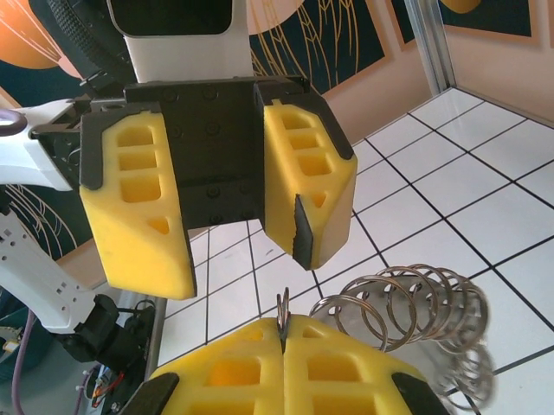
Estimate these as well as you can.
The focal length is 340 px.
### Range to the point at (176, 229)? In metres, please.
Approximately 0.088 m.

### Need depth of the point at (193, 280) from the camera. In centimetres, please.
Somewhere near 8.8 cm.

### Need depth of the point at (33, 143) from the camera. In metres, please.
The point at (33, 143) sits about 0.240 m away.

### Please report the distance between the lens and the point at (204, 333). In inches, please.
Roughly 21.9 in from the viewpoint.

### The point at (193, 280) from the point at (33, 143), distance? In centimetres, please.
Somewhere around 22.4 cm.

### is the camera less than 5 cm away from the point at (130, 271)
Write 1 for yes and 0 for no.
0

